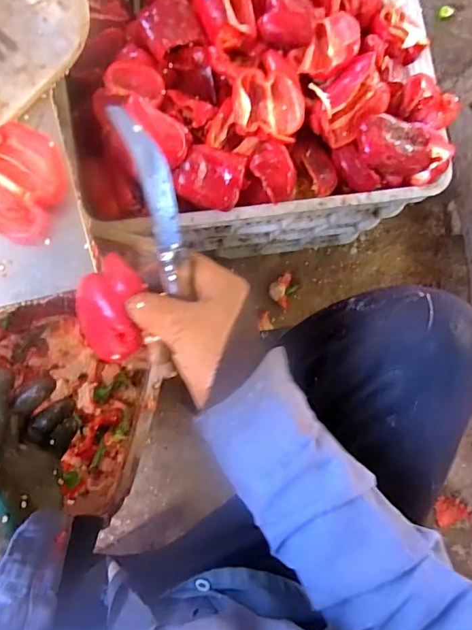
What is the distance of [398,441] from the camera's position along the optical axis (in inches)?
15.86

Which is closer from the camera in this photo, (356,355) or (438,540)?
(438,540)

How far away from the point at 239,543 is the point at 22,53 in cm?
51.1

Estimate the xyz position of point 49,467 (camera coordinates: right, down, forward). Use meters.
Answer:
(-0.179, 0.146, 0.439)

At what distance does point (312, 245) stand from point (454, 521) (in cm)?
59.8

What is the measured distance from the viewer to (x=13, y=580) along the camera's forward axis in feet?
1.180

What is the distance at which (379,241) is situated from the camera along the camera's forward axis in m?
0.951

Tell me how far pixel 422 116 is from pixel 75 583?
2.331ft

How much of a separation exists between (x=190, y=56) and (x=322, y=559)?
22.69 inches

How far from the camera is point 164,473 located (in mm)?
821

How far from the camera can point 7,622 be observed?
0.354 metres

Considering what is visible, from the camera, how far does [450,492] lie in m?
0.924

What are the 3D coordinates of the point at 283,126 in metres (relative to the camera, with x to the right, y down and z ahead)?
(0.057, -0.228, 0.575)

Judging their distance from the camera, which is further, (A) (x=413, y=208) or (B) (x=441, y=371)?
(A) (x=413, y=208)

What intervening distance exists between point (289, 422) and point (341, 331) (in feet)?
0.538

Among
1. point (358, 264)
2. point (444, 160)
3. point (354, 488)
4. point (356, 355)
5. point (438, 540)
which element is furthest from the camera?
point (358, 264)

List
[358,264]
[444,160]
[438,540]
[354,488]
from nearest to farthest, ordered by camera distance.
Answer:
[354,488] → [438,540] → [444,160] → [358,264]

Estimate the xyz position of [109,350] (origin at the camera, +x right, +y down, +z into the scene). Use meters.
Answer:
(-0.106, 0.029, 0.387)

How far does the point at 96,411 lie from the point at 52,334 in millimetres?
113

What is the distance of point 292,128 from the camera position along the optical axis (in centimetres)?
57.4

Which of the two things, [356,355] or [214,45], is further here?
[214,45]

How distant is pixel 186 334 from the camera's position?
0.333 metres

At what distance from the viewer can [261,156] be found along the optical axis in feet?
1.875
